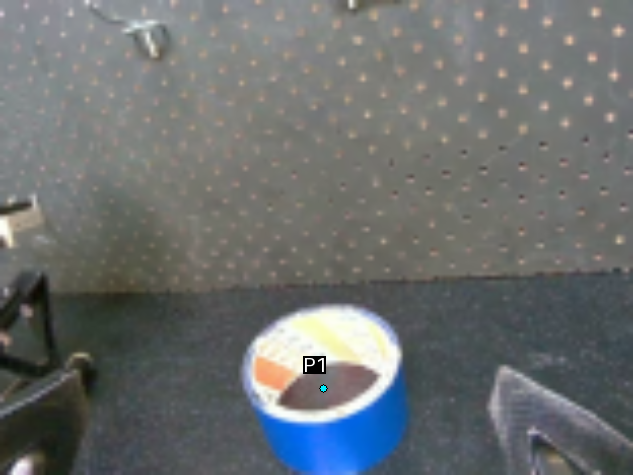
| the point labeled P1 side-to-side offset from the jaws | Right by 0.020 metres. |
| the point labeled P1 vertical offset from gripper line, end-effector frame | Down by 0.150 metres. |
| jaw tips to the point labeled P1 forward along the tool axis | 0.135 metres. |
